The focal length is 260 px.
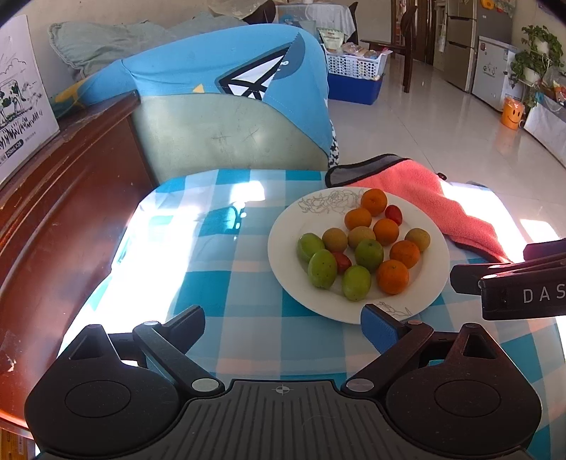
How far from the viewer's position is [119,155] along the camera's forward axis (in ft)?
1.053

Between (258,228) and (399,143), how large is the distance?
3.649 ft

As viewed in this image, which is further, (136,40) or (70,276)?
(136,40)

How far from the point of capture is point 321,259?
24.1cm

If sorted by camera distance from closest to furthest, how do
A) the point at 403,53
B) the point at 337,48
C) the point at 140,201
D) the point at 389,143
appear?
1. the point at 140,201
2. the point at 389,143
3. the point at 337,48
4. the point at 403,53

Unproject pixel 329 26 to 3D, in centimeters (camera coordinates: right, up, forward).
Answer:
(38.0, 184.1, 164.6)

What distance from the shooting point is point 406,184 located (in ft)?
1.117

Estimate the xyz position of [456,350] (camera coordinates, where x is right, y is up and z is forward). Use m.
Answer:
(0.055, -0.034, 0.067)

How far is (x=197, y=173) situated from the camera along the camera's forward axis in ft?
1.424

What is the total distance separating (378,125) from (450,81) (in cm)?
223.5

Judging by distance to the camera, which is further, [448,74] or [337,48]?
[448,74]

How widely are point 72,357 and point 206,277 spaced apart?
0.221 meters

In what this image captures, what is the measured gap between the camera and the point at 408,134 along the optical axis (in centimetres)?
121.6

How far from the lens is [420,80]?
7.326 feet

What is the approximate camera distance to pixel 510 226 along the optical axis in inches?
11.63

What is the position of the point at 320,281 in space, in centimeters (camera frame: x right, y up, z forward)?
(3.3, -3.3, 23.8)

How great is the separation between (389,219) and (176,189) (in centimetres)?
33.1

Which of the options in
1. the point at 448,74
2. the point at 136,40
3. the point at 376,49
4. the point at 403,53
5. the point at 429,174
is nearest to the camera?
the point at 429,174

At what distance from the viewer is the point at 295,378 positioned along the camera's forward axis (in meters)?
0.201

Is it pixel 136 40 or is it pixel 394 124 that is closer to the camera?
pixel 136 40

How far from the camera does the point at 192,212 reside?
1.215ft

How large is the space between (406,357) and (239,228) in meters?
0.284

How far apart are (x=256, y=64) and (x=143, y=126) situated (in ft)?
0.703
